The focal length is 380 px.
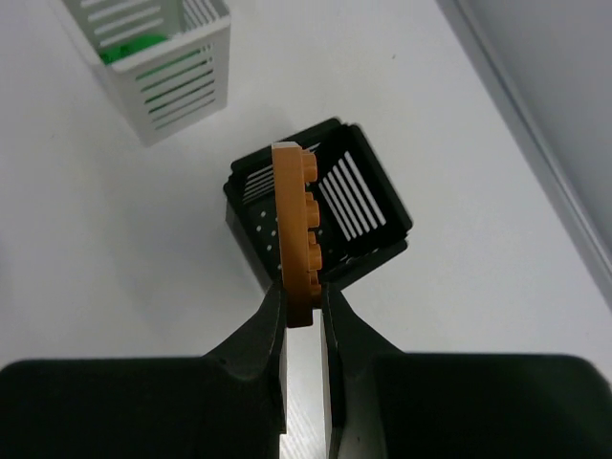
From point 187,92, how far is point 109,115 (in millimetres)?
79

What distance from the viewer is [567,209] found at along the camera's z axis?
0.387 metres

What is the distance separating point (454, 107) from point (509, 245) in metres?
0.143

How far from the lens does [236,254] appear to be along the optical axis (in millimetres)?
292

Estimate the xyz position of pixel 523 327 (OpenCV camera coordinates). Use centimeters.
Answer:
(19.5, 8.6, 34.5)

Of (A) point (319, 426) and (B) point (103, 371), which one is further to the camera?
(A) point (319, 426)

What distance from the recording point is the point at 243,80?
31.6cm

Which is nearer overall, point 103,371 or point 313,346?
point 103,371

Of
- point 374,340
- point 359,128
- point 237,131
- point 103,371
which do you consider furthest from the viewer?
point 237,131

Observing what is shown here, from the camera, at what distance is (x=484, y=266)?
1.130ft

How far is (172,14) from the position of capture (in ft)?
0.936

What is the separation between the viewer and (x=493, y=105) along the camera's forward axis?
0.378 m

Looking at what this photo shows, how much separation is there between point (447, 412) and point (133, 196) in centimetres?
29.1

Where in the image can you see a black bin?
[368,196]

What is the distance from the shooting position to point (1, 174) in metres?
0.260

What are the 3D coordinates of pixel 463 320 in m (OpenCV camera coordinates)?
(0.132, 0.076, 0.330)

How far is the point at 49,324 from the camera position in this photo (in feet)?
0.829

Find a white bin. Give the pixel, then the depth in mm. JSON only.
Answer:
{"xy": [173, 86], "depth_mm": 234}

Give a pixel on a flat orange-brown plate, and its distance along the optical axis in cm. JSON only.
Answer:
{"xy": [297, 240], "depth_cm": 12.6}

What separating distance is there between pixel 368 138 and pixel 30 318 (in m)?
0.292
